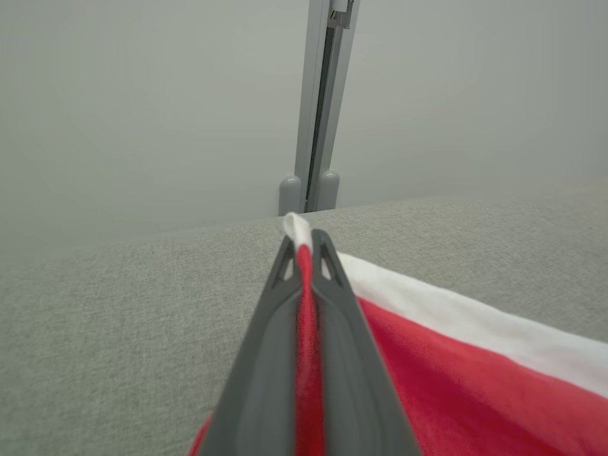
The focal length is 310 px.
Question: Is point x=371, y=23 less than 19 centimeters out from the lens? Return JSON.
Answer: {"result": false}

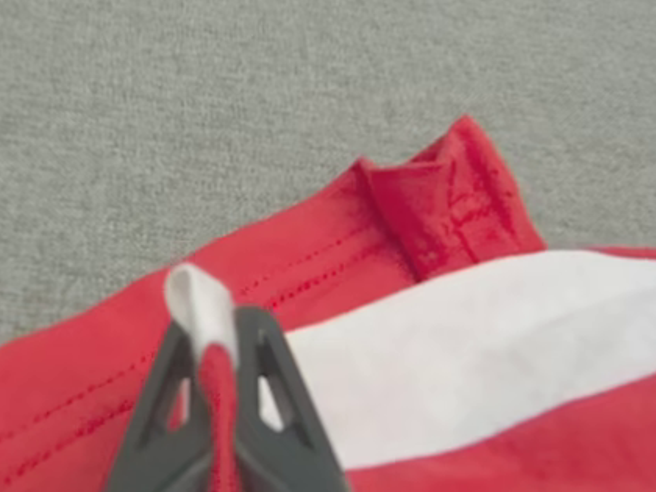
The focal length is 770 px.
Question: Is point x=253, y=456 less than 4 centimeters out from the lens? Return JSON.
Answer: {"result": false}

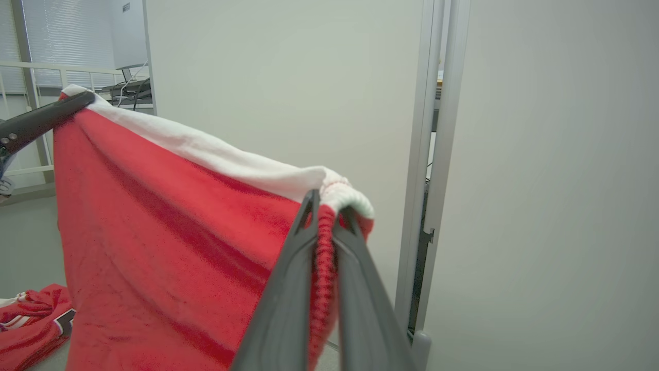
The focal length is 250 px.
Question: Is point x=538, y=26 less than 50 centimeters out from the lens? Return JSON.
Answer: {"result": true}

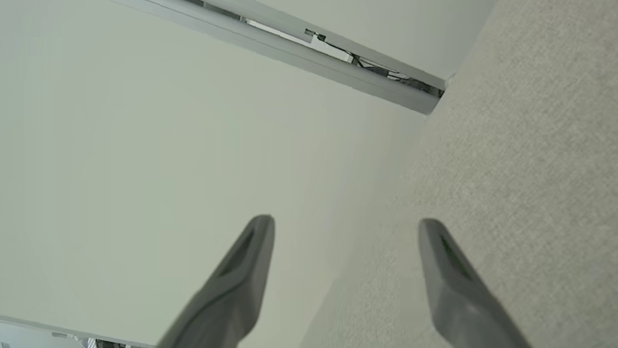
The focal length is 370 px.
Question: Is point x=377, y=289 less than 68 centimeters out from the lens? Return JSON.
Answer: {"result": true}

